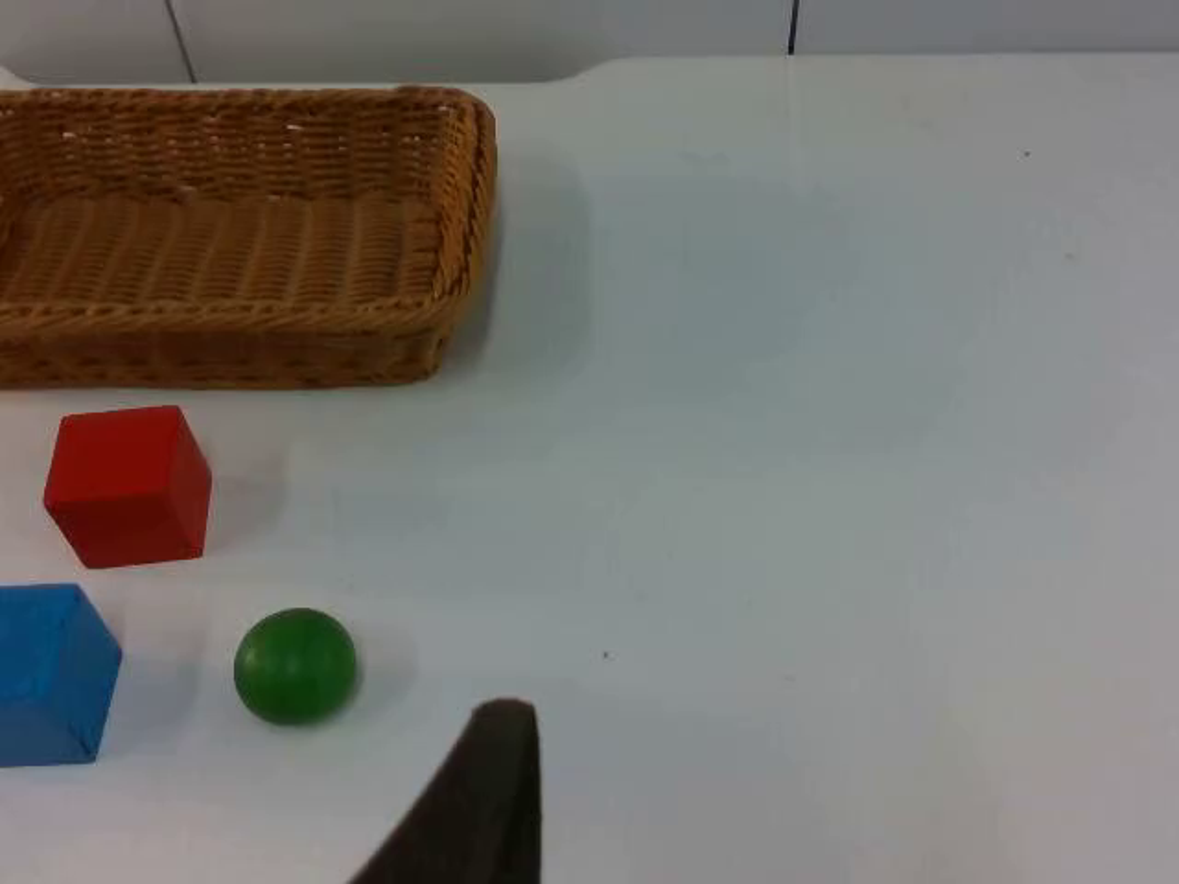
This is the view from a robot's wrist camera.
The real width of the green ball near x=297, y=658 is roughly 1.8 inches.
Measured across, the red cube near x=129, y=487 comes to 2.9 inches.
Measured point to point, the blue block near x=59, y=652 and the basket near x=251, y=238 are 11.0 inches apart.
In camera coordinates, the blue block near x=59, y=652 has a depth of 16.2 inches.
